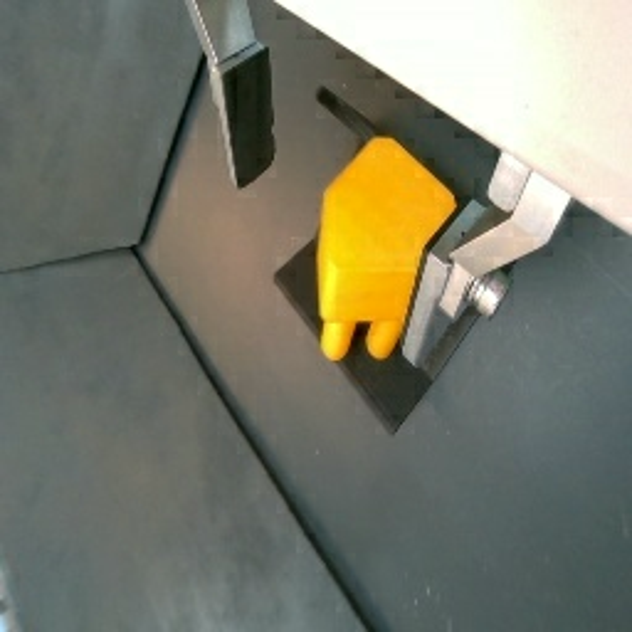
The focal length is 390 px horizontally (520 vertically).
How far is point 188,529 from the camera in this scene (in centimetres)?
32.3

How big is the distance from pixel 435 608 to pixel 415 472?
76 millimetres

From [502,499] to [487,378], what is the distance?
60mm

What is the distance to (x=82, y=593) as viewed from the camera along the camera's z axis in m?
0.307

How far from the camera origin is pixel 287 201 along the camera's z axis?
0.317 metres

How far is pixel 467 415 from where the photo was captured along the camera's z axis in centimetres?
25.5

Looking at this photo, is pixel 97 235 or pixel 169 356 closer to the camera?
pixel 169 356

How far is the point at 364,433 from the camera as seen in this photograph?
29.7 centimetres

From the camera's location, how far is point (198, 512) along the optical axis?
0.327m

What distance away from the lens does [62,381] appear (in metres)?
0.371

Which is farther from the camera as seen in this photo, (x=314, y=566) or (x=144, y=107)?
(x=144, y=107)

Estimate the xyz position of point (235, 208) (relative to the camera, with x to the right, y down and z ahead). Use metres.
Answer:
(-0.066, -0.073, 0.347)

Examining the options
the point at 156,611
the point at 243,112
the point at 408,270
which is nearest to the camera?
the point at 243,112

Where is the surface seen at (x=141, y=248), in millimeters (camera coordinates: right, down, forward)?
(-183, -56, 421)

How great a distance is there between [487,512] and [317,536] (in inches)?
5.54

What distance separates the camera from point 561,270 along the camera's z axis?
0.727 ft

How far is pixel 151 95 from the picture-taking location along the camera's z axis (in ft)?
1.161

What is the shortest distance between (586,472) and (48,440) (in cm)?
42.2

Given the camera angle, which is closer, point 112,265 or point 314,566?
point 314,566

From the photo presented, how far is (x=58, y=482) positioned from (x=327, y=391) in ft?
0.810

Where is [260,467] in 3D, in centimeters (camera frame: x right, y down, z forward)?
(-4.3, 10.0, 33.9)

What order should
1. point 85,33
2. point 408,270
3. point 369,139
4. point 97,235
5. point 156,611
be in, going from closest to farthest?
point 408,270 → point 369,139 → point 156,611 → point 85,33 → point 97,235

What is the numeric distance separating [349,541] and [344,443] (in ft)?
0.202
